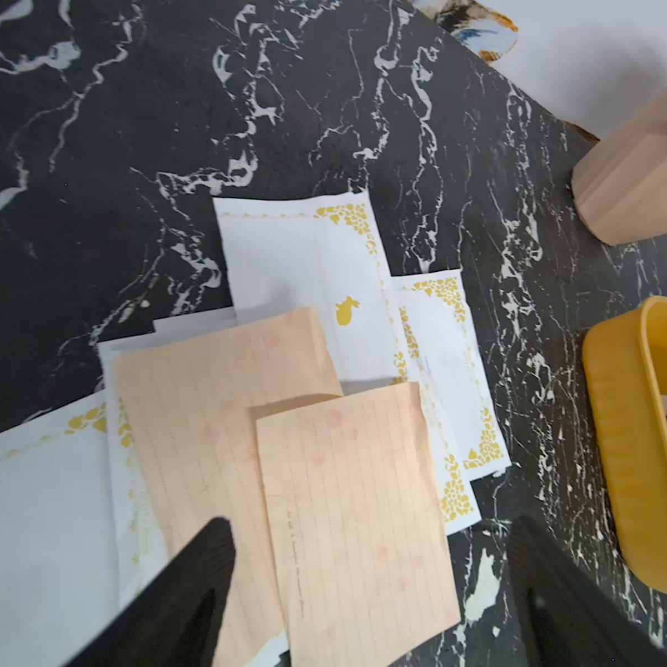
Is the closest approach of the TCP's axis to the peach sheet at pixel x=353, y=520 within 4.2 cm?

no

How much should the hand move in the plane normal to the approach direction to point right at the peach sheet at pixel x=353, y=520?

Left: 11 mm, down: 97 mm.

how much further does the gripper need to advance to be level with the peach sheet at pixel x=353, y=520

About 78 mm.

